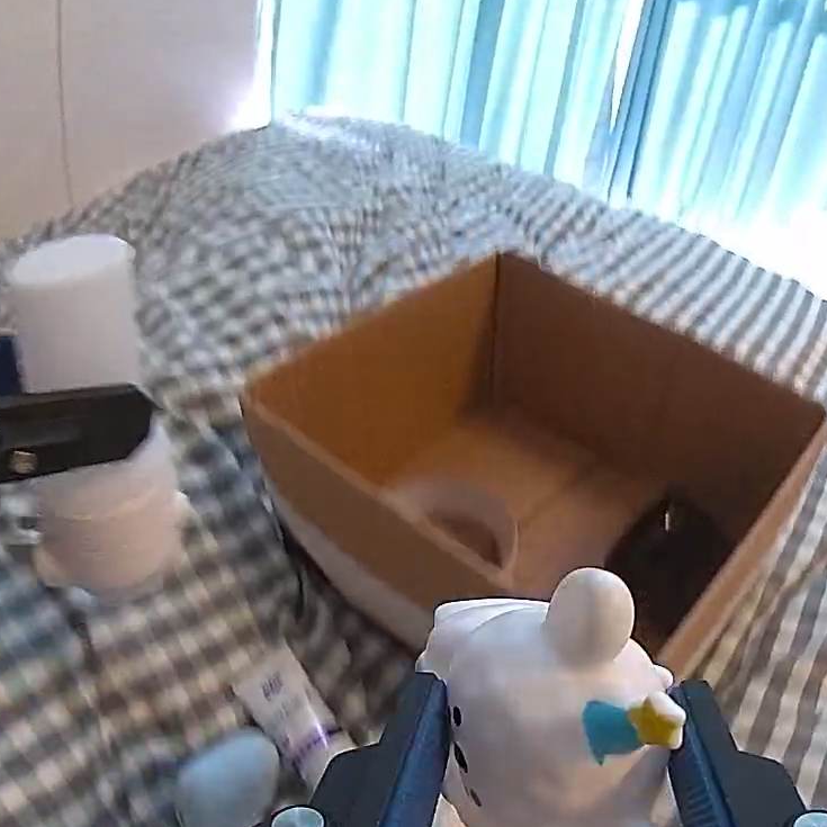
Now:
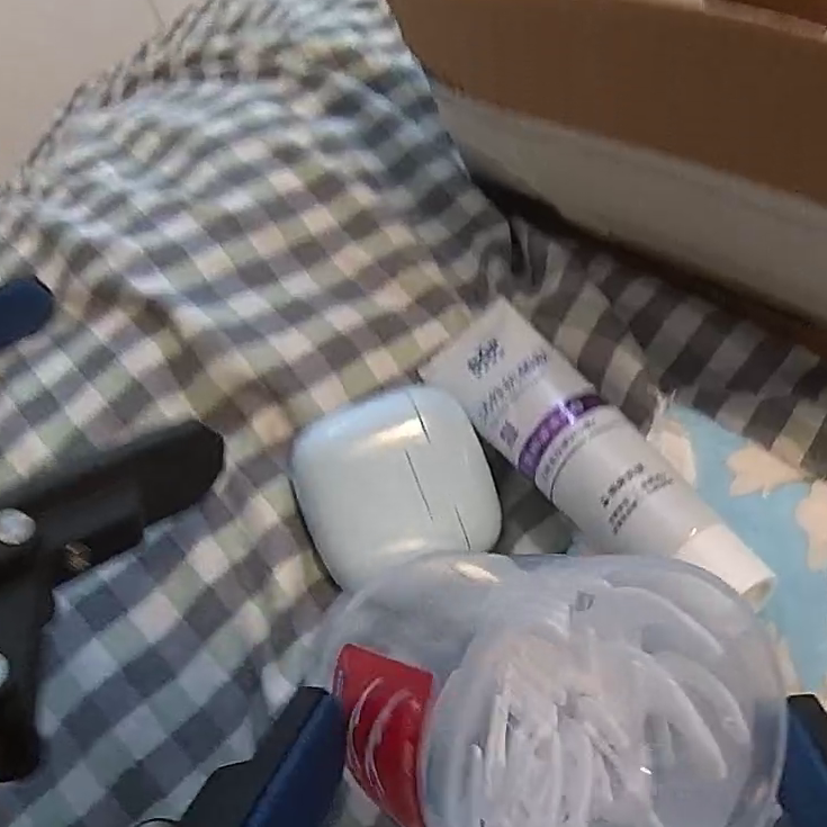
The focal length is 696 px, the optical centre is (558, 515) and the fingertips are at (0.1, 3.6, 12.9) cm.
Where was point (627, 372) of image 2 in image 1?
[354, 711]
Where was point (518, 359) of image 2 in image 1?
[292, 692]
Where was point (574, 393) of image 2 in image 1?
[324, 722]
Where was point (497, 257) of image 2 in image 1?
[287, 606]
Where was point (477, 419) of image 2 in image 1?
[268, 729]
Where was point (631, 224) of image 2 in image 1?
[372, 608]
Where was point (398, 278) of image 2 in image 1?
[223, 612]
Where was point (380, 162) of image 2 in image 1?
[222, 511]
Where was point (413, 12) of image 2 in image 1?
[254, 428]
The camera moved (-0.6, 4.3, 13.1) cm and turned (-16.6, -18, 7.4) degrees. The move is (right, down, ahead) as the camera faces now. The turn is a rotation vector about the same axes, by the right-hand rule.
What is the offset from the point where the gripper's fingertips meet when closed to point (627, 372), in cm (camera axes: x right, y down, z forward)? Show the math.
In image 1: (354, 711)
Lens distortion: too large to triangulate
Depth ~ 20.1 cm
Right of the camera = (x - centre x) * depth / focal length = (627 - 558) * 20.1 / 696 = 2.0 cm
Down from the camera = (y - centre y) * depth / focal length = (372 - 515) * 20.1 / 696 = -4.1 cm
Offset = (right, down, depth) - fingertips = (2.0, -4.1, 20.1) - (0.1, 3.6, 12.9) = (1.9, -7.7, 7.2) cm
Would closing now pinch that exact spot? no
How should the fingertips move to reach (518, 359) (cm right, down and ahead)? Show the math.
In image 1: (292, 692)
Lens distortion: too large to triangulate
Depth ~ 18.2 cm
Right of the camera = (x - centre x) * depth / focal length = (518 - 558) * 18.2 / 696 = -1.0 cm
Down from the camera = (y - centre y) * depth / focal length = (359 - 515) * 18.2 / 696 = -4.1 cm
Offset = (right, down, depth) - fingertips = (-1.0, -4.1, 18.2) - (0.1, 3.6, 12.9) = (-1.1, -7.7, 5.3) cm
Would closing now pinch that exact spot? no
